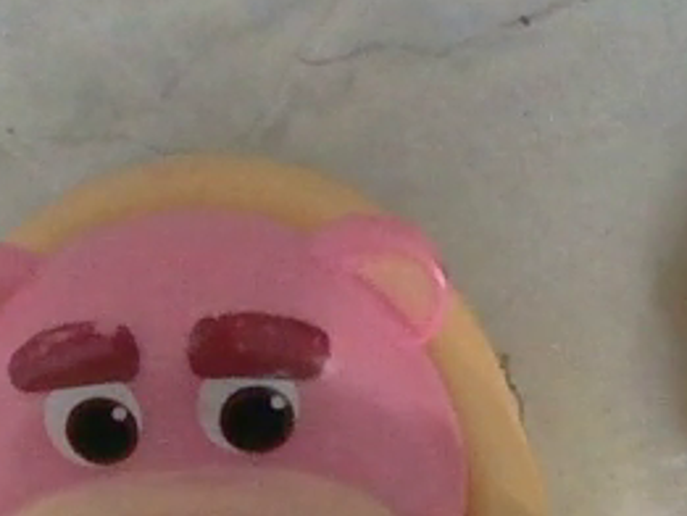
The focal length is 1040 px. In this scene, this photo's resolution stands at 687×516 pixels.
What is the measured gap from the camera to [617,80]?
0.312 ft

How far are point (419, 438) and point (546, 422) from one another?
0.116 feet

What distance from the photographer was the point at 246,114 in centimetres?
9.3

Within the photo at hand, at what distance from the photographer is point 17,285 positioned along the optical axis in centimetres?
7.0

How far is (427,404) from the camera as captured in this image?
7.0 centimetres

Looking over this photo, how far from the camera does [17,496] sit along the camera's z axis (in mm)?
62

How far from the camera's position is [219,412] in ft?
0.206

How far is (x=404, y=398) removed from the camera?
68 millimetres

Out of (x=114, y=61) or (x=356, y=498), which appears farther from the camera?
(x=114, y=61)

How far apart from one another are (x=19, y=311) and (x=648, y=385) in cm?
6.0

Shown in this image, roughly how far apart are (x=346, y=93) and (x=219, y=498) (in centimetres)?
4.4

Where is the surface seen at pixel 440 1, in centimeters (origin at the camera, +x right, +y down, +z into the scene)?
(0.8, -2.3, 9.3)

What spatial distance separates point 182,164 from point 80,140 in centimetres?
1.3

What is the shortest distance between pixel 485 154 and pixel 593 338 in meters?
0.020

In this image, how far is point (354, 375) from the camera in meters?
0.066

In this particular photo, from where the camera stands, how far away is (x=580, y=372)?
10.0cm

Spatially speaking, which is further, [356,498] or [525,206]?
[525,206]

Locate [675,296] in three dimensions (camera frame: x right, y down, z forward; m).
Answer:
(0.030, 0.003, 0.099)

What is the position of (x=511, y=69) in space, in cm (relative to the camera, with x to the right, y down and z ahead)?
(1.5, -1.7, 9.4)
